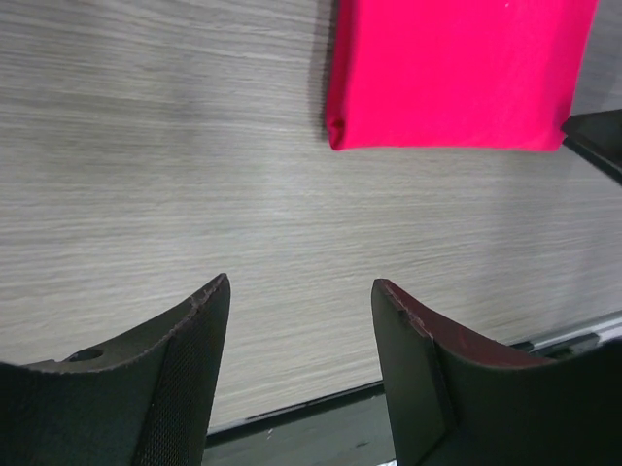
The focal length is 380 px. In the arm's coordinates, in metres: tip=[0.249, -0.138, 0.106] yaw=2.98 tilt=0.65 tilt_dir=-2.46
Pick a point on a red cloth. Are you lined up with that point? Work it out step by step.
Red cloth: at (480, 73)
Going straight down, the gripper lands at: (232, 210)
Gap right in the picture ≈ 0.160 m
Gap up in the picture ≈ 0.076 m
Picture right, in the arm's axes = (cos(yaw), sin(yaw)) = (cos(2.98), sin(2.98)) = (-0.987, 0.161)
Picture up, in the arm's axes = (-sin(yaw), cos(yaw)) = (-0.161, -0.987)
Move = gap right × picture right + gap up × picture up = 0.160 × (-0.987, 0.161) + 0.076 × (-0.161, -0.987) = (-0.170, -0.049) m
Target = tip + move = (0.249, -0.138) + (-0.170, -0.049) = (0.079, -0.187) m
Distance to move = √((-0.170)² + (-0.049)²) = 0.177 m
Lined up (within 0.02 m)? 0.177 ≥ 0.02, so no
